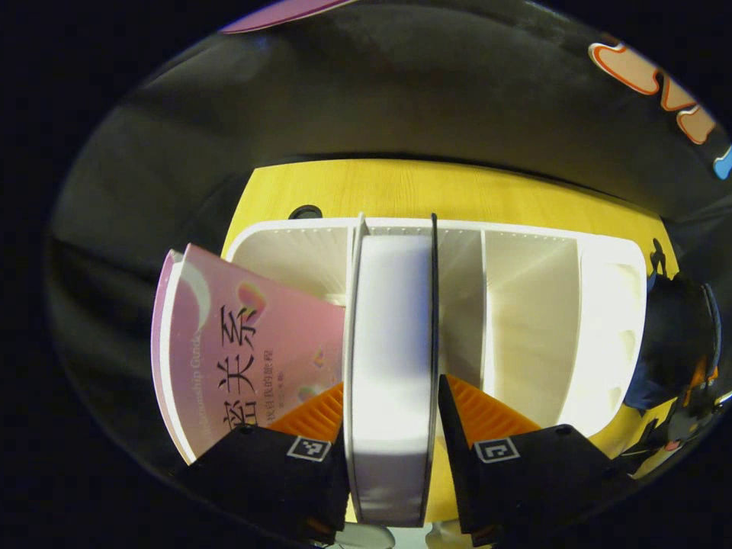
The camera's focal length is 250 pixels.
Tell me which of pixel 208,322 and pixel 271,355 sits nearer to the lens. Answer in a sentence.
Pixel 208,322 is closer.

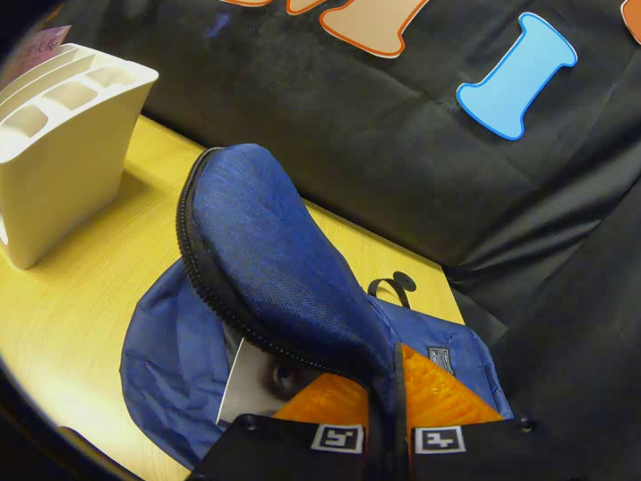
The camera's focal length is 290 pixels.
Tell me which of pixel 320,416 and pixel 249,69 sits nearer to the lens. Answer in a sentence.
Pixel 320,416 is closer.

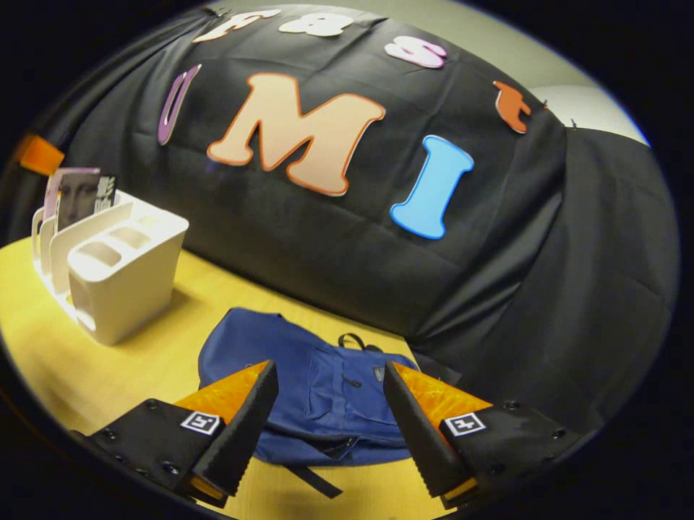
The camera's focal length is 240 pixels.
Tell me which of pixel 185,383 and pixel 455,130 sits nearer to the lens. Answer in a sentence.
Pixel 185,383 is closer.

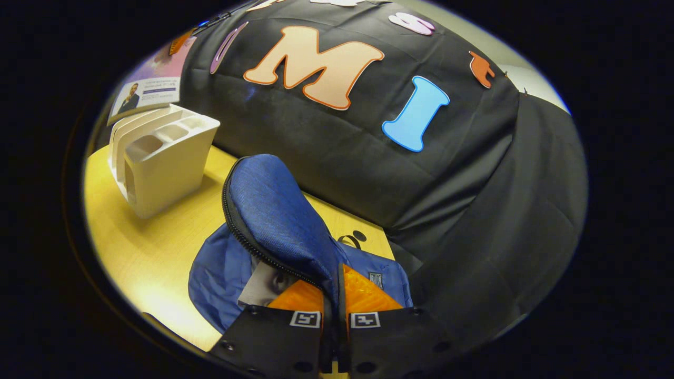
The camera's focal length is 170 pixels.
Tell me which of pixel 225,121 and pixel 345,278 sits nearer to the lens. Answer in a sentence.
Pixel 345,278 is closer.

